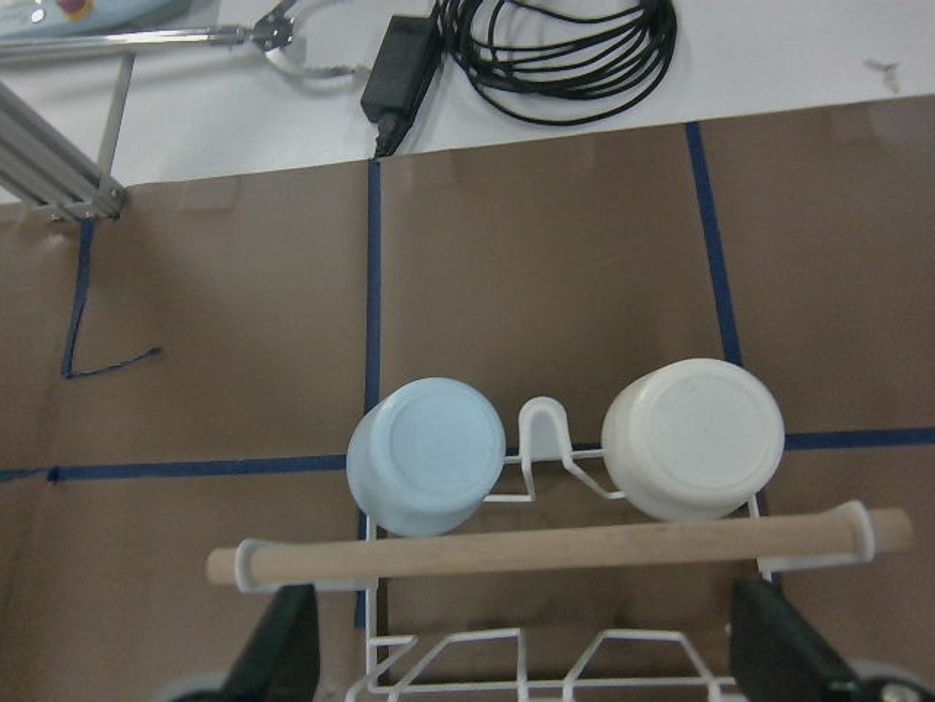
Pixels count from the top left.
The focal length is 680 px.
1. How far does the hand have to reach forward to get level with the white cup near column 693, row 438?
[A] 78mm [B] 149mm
B
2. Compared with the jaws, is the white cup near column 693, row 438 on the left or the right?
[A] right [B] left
A
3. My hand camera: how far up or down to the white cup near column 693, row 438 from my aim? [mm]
2mm up
